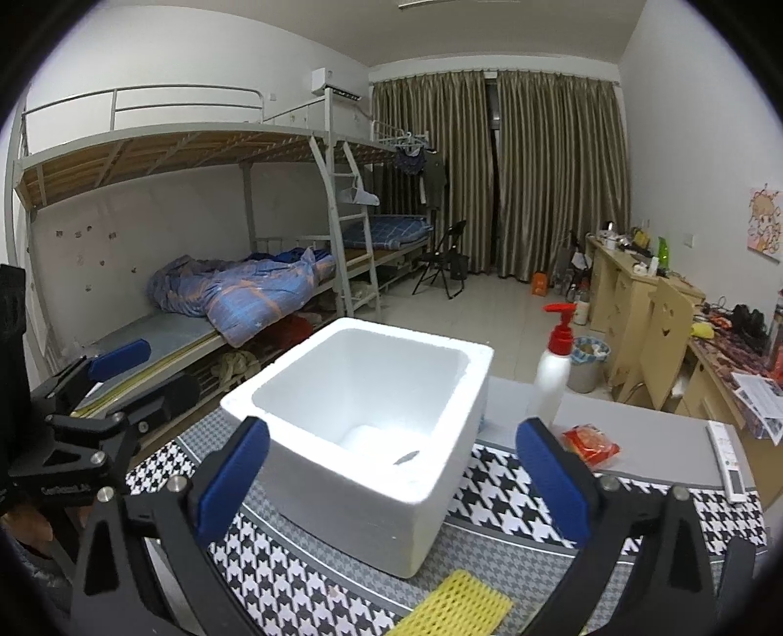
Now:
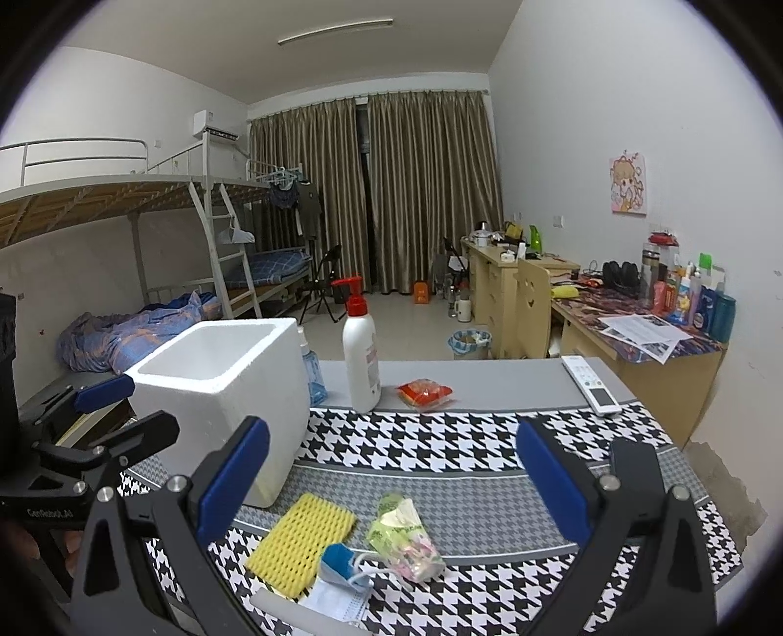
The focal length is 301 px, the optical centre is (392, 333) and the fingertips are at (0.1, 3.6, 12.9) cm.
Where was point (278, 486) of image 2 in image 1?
[424, 551]
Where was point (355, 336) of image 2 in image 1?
[557, 379]
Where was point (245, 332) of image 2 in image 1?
[412, 350]
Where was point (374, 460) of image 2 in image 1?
[536, 528]
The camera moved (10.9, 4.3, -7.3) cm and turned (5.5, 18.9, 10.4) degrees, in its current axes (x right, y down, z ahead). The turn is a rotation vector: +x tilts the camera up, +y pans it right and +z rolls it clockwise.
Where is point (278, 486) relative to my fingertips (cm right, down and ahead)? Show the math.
In image 1: (424, 551)
Lens distortion: too large to triangulate
Estimated depth ≈ 24.8 cm
Right of the camera ≈ -11.0 cm
Down from the camera ≈ 14.7 cm
Offset = (right, down, depth) - fingertips = (-11.0, 14.7, 24.8) - (0.1, 3.6, 12.9) = (-11.1, 11.1, 11.9) cm
Would the fingertips close on that exact spot? no
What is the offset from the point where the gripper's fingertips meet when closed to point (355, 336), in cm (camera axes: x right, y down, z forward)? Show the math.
In image 1: (557, 379)
Lens distortion: too large to triangulate
Estimated depth ≈ 33.8 cm
Right of the camera = (x - centre x) × depth / focal length = (355 - 392) × 33.8 / 301 = -4.2 cm
Down from the camera = (y - centre y) × depth / focal length = (336 - 333) × 33.8 / 301 = 0.3 cm
Offset = (right, down, depth) - fingertips = (-4.2, 0.3, 33.8) - (0.1, 3.6, 12.9) = (-4.3, -3.3, 20.9) cm
Would the fingertips close on that exact spot? no
